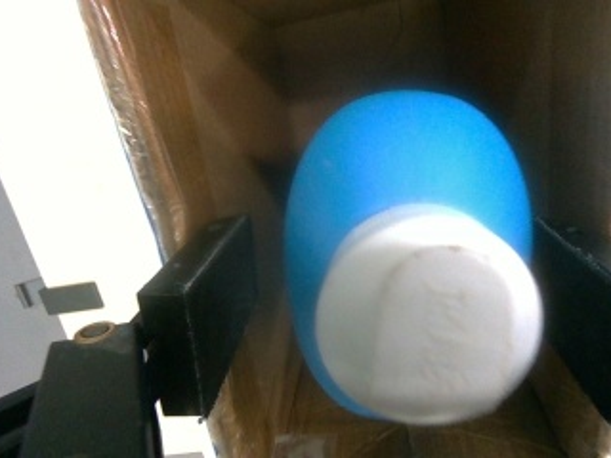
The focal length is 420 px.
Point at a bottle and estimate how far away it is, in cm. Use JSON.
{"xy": [413, 294], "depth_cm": 5.6}
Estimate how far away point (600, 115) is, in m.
0.08
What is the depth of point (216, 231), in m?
0.09
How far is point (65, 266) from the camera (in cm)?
30.0
